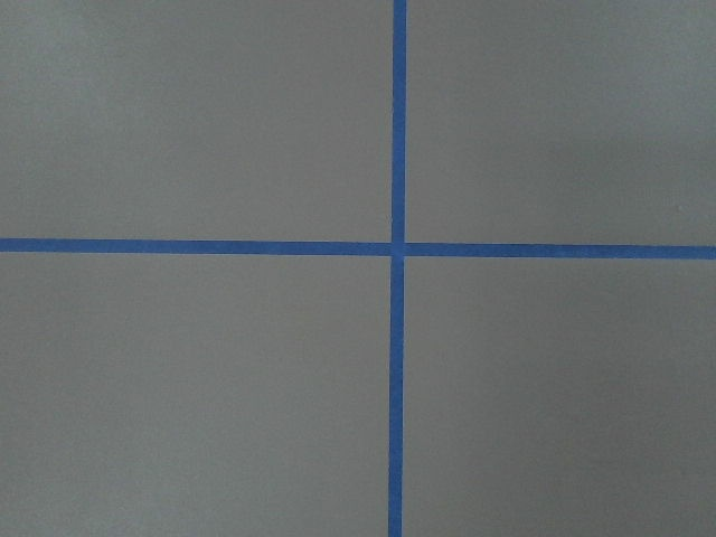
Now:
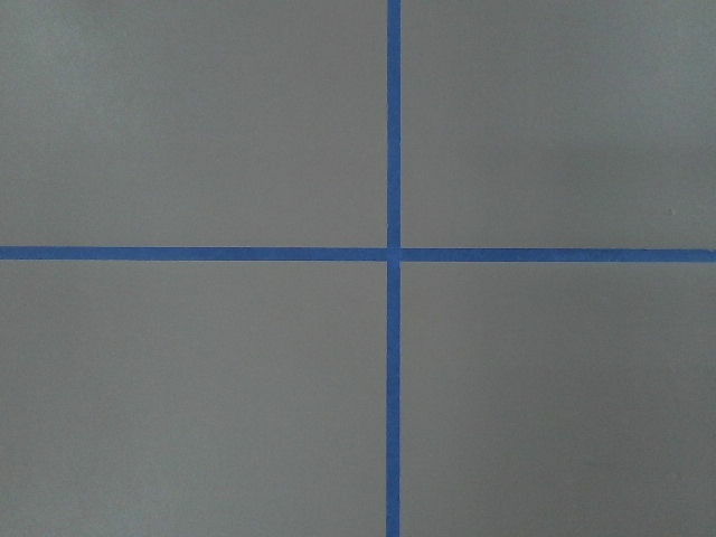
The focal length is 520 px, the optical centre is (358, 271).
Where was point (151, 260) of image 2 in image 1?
[152, 253]
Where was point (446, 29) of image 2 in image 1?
[453, 21]
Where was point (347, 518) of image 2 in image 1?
[349, 514]
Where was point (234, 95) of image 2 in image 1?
[237, 87]
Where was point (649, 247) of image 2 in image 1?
[656, 244]
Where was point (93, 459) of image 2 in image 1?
[93, 453]
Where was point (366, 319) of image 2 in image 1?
[369, 314]
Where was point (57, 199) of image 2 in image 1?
[58, 191]
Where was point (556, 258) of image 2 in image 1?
[562, 254]
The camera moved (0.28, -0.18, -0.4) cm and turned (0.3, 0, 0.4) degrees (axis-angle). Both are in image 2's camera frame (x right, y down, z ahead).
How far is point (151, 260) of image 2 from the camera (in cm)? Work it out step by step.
Same point in image 1: (152, 253)
Lens distortion: small
Corrected for the turn = (152, 253) rotated by (-0.3, 0, -0.4) degrees = (152, 257)
Parallax in y = 257 - 260 = -3 px, too small to triangulate
Estimated depth ≈ 39.1 cm
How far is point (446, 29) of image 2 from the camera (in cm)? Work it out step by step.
Same point in image 1: (453, 21)
Lens distortion: small
Corrected for the turn = (453, 21) rotated by (-0.3, 0, -0.4) degrees = (451, 24)
Parallax in x = 451 - 446 = 5 px, too small to triangulate
Estimated depth ≈ 39.3 cm
